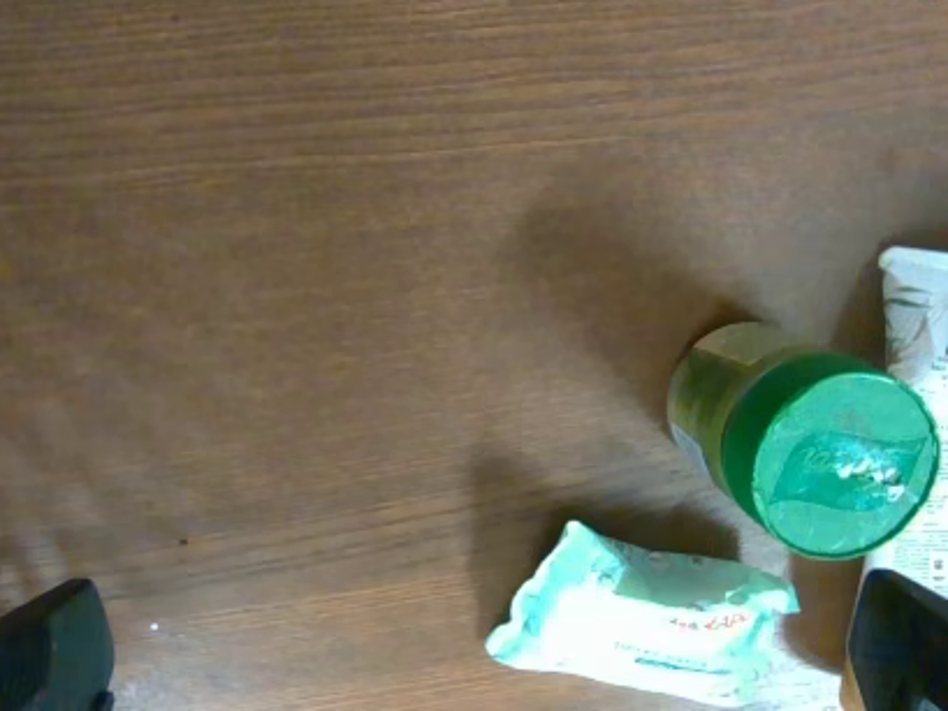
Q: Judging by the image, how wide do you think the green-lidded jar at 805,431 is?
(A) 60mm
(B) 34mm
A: (A)
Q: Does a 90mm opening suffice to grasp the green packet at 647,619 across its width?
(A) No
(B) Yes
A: (B)
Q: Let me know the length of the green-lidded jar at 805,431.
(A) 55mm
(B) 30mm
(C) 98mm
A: (C)
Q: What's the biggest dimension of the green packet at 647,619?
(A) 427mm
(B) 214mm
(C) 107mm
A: (C)
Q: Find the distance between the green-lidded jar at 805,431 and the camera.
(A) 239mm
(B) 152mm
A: (A)
